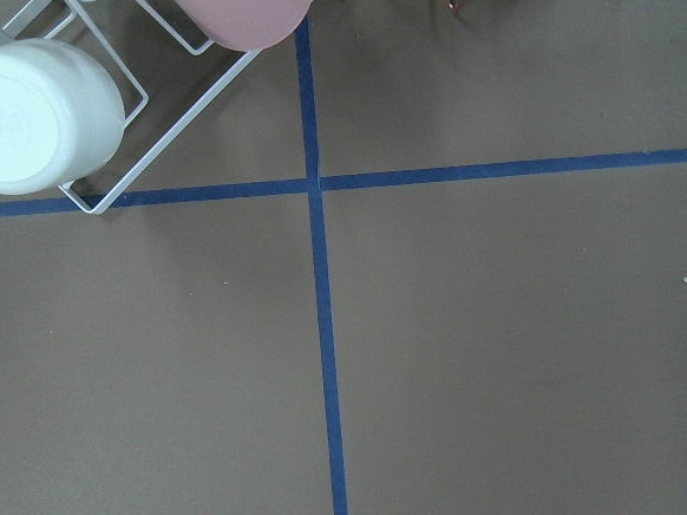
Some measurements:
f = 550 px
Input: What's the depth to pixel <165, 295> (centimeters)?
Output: ~38.0 cm
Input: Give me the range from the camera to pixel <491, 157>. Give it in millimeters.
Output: ~386 mm
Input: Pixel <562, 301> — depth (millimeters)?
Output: ~389 mm
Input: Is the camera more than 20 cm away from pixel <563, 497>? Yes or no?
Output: yes
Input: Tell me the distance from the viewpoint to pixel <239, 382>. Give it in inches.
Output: ~15.1 in
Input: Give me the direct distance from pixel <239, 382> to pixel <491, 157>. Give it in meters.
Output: ~0.236 m
